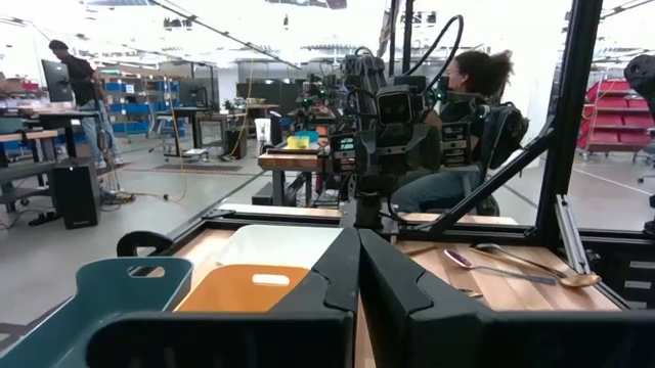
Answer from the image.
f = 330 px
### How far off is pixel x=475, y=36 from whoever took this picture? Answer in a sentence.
Pixel x=475, y=36 sits 173.2 in from the camera.

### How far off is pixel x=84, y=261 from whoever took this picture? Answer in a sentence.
Pixel x=84, y=261 sits 92.3 in from the camera.

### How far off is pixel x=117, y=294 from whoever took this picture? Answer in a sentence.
Pixel x=117, y=294 sits 17.2 in from the camera.

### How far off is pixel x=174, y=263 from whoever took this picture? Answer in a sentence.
Pixel x=174, y=263 sits 17.1 in from the camera.

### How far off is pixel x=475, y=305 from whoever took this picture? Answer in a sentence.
Pixel x=475, y=305 sits 2.3 in from the camera.

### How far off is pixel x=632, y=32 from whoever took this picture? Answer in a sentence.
Pixel x=632, y=32 sits 171.0 in from the camera.

